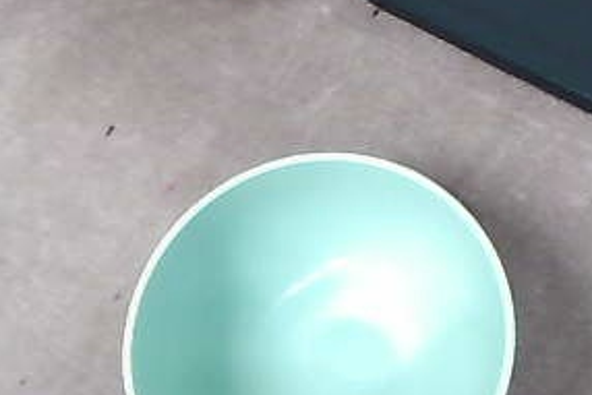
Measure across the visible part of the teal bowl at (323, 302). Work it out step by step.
Real span ~ 11.7 cm
Edge pixels: (125, 337), (512, 343)
Span in the image = sqrt((512 - 125)**2 + (343 - 337)**2) = 387 px
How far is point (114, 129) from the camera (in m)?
0.403
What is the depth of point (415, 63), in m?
0.367
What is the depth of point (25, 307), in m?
0.383
